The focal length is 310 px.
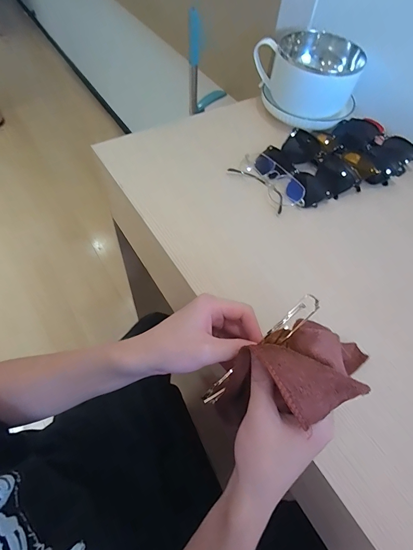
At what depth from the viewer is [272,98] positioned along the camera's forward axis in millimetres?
606

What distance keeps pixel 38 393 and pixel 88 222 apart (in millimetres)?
1679

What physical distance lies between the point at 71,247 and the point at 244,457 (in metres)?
1.83

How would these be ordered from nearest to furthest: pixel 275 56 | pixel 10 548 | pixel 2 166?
pixel 10 548 < pixel 275 56 < pixel 2 166

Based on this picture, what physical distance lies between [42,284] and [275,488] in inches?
73.94

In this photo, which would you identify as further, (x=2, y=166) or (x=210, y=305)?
(x=2, y=166)

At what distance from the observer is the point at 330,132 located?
0.57 meters

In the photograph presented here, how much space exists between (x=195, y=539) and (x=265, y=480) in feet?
0.34

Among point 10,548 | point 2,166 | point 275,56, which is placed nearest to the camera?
point 10,548

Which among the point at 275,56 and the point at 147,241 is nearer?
the point at 275,56

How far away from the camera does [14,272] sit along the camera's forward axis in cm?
179.4

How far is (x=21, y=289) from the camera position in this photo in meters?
1.80

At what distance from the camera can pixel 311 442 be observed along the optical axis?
23.9 cm

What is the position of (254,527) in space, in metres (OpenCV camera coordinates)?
(0.037, 0.198, 0.246)

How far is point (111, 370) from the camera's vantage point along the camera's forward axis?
0.30m

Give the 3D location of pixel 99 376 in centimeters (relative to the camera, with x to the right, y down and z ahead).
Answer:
(-10.5, 10.0, 30.8)

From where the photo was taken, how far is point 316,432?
242 mm

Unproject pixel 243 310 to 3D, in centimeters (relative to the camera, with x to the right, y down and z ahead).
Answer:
(3.5, 3.3, 29.9)

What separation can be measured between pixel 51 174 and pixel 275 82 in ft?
5.16

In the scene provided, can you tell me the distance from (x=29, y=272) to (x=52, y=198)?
0.45 m

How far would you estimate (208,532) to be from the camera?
0.27 metres

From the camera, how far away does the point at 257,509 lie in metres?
0.24

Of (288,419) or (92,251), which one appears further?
(92,251)
